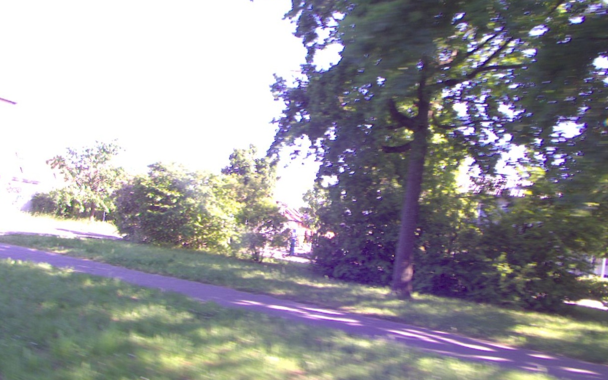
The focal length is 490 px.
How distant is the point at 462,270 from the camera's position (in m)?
16.5

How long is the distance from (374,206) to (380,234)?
0.93 meters

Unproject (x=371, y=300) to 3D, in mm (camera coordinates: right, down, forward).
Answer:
(1515, 2403, 10929)

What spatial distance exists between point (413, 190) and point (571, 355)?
5.16 m

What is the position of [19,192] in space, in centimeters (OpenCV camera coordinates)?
(-2177, 22, 3773)

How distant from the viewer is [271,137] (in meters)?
14.6

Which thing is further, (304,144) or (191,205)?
(191,205)

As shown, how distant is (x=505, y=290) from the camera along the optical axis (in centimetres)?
1393

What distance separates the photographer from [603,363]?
7453 mm

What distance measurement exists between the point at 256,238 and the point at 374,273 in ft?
17.2

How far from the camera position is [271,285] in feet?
38.6

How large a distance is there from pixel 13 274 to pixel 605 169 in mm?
9393

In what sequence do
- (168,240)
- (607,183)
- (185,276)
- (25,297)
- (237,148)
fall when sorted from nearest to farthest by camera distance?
(607,183) < (25,297) < (185,276) < (168,240) < (237,148)

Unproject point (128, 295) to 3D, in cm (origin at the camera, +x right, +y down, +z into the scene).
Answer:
(-292, 169, 806)

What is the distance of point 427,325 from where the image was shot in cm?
899

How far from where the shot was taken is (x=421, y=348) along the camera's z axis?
6804 mm

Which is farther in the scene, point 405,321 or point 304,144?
point 304,144

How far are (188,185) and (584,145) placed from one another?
58.6 ft

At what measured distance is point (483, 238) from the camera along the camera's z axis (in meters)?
15.3

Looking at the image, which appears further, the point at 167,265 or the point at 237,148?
the point at 237,148

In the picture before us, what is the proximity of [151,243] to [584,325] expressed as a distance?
54.3 ft

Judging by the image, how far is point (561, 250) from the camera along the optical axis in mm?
13829

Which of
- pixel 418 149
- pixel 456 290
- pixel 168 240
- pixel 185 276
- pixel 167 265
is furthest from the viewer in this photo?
pixel 168 240
